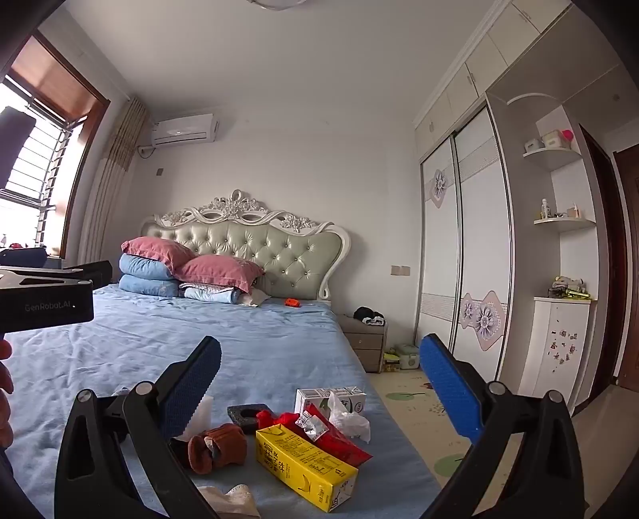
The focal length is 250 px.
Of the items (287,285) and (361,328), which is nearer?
(361,328)

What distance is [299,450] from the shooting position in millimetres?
206

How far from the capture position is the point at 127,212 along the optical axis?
6.939ft

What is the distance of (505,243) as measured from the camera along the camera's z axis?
1.127 meters

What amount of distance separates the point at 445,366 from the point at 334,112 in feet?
9.271

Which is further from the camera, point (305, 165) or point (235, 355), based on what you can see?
point (305, 165)

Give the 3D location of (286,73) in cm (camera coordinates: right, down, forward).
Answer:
(-29.2, -181.0, 173.0)

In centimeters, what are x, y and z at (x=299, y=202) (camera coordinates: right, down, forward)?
(-17.9, -62.0, 223.7)

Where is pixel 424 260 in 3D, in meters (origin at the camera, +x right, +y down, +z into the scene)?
(1.015, -0.081, 2.198)

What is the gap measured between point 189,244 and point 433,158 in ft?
8.041

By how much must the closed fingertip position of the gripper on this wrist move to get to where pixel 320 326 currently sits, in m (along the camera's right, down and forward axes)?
(0.006, 0.239, 1.023)

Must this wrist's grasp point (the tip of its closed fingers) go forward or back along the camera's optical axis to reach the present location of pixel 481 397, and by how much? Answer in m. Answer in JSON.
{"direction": "back", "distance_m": 0.066}

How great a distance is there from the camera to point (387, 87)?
180.8 cm

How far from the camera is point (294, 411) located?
1.223ft

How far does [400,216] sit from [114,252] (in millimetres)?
3021

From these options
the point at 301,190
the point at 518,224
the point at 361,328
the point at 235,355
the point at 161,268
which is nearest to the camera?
the point at 235,355

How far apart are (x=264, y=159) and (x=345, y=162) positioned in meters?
0.807

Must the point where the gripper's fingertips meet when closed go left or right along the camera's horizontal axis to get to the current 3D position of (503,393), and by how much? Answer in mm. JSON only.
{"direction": "right", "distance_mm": 64}

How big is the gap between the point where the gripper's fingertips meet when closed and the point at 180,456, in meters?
0.228

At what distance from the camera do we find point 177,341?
25.29 inches

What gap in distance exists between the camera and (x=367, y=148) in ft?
7.532

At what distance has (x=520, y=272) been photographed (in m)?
1.009

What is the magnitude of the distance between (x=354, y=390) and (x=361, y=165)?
230.3cm

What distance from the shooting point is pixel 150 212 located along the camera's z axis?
2137 mm

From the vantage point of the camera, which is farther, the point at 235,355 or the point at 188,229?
the point at 188,229

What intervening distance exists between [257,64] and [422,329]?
2.873 metres

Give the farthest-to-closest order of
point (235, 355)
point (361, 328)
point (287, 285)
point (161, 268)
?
point (287, 285), point (361, 328), point (161, 268), point (235, 355)
